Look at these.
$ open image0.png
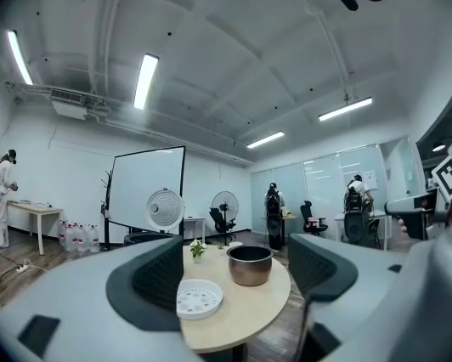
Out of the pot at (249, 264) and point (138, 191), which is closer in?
The pot at (249, 264).
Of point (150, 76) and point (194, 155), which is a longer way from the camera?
Point (194, 155).
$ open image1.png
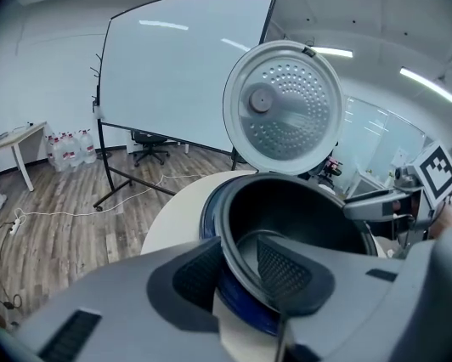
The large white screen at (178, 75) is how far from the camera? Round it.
0.5 metres.
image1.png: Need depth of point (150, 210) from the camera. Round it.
1.2 metres.
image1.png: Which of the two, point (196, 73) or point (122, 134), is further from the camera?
Point (122, 134).
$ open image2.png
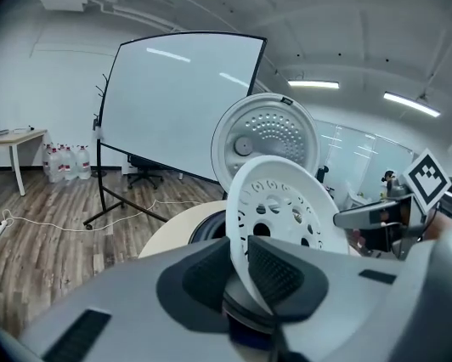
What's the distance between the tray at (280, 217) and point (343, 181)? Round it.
3.8 metres.
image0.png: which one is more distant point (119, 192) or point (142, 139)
Point (142, 139).
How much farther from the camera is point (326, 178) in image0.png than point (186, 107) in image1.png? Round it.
2.3 metres.
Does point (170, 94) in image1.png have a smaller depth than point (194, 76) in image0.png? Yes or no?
Yes.
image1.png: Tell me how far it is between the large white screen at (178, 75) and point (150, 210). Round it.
1.2 metres.
